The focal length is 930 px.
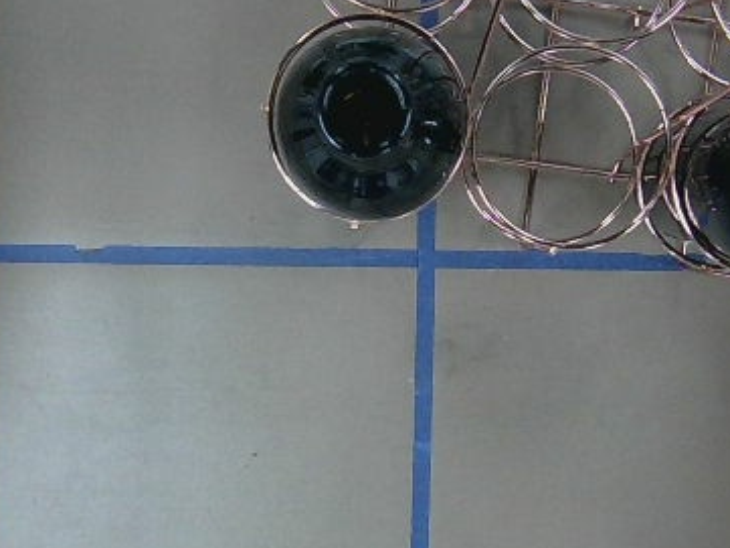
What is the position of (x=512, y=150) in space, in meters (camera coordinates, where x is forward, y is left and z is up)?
(0.504, -0.080, 0.067)

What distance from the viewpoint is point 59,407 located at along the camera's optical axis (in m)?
0.519

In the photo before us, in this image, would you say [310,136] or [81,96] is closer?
[310,136]

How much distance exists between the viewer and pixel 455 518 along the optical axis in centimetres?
51.4

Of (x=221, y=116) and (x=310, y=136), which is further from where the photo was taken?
(x=221, y=116)

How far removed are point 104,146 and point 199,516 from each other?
20.8 centimetres

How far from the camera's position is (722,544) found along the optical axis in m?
0.510

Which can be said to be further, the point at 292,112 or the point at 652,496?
the point at 652,496

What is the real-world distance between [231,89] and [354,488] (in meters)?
0.227

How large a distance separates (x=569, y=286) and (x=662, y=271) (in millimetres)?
52

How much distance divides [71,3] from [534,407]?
13.01 inches

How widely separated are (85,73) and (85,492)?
0.228m

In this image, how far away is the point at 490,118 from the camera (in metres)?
0.504

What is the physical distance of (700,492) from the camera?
1.670 ft

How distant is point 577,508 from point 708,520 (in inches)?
2.92

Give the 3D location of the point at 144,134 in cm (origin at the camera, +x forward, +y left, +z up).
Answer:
(51.0, 11.8, 7.5)

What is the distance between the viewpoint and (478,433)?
1.679ft

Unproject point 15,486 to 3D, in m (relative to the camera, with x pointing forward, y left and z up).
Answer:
(0.522, 0.192, -0.117)

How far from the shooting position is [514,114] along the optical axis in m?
0.503

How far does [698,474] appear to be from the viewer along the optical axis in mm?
509

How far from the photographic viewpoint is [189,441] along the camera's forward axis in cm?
51.8
